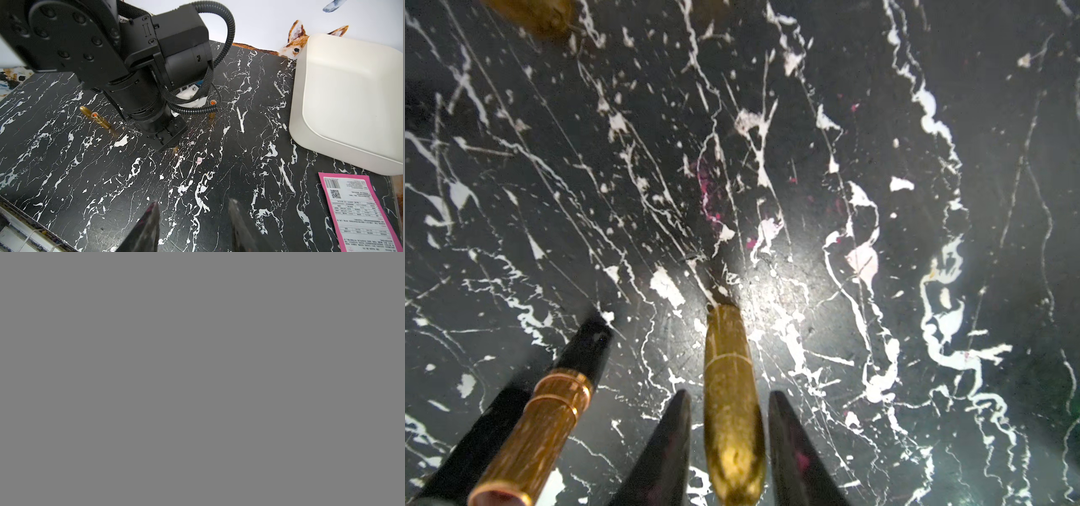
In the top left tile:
Work out how far the gripper fingertips are from the pink slip at 357,209. (Unit: cm) Just the number.

41.6

